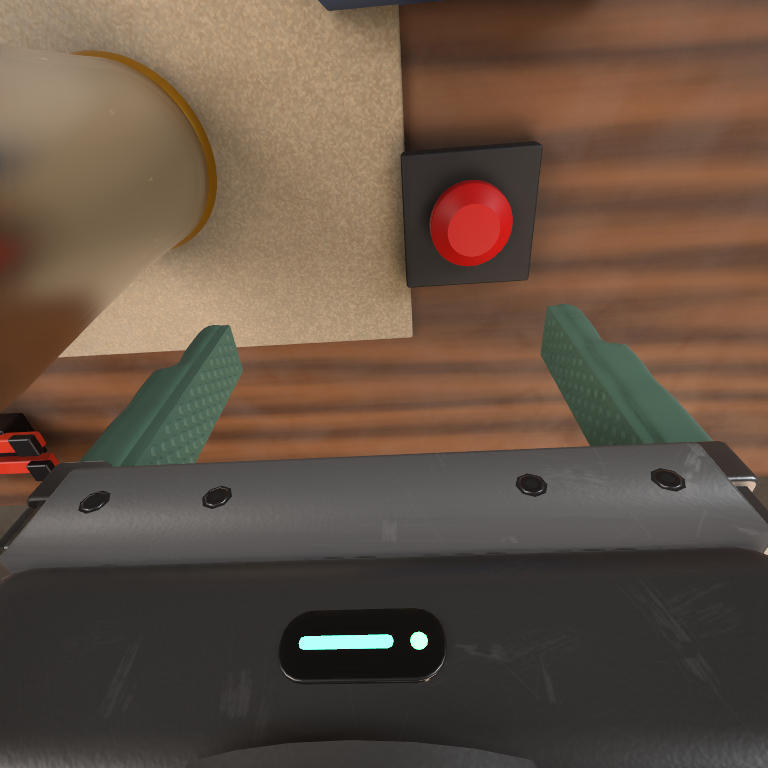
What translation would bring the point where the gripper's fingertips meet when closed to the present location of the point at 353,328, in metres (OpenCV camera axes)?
(-0.025, -0.028, 0.191)

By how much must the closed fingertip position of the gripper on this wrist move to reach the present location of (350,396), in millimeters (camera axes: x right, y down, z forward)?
(-31, 27, 234)

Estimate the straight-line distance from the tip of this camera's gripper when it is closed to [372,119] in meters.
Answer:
0.18

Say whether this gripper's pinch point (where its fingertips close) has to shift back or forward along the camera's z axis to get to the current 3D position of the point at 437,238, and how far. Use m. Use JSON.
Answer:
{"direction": "forward", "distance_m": 0.124}

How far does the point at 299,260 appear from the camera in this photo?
12.76 inches

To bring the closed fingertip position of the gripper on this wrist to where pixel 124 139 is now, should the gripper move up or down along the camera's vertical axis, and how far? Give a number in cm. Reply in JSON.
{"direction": "up", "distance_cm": 9.3}

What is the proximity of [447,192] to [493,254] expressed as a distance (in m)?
0.05

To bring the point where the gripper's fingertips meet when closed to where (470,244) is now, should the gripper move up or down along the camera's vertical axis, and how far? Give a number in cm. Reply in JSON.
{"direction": "up", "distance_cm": 7.2}

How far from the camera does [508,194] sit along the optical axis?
0.934ft

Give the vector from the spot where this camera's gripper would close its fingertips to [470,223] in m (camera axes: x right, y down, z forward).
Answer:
(0.052, -0.083, 0.113)

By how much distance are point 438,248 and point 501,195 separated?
1.92 inches

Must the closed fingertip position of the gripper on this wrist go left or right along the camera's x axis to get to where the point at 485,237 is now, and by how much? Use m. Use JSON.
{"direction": "right", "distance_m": 0.062}

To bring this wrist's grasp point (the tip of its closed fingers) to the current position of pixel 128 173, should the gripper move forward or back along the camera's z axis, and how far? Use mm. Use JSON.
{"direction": "forward", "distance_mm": 33}

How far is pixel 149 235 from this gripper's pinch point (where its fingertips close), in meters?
0.14

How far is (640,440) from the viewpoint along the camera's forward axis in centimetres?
9.6

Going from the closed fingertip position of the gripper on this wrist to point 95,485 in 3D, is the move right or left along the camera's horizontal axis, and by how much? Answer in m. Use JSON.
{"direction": "left", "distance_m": 0.051}

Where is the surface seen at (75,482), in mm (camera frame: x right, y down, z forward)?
(-54, 17, 78)

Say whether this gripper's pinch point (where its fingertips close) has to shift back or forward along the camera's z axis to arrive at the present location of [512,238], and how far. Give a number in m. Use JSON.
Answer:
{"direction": "forward", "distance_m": 0.137}

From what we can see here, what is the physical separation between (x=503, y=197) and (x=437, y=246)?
0.05m

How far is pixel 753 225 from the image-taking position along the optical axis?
0.31 meters
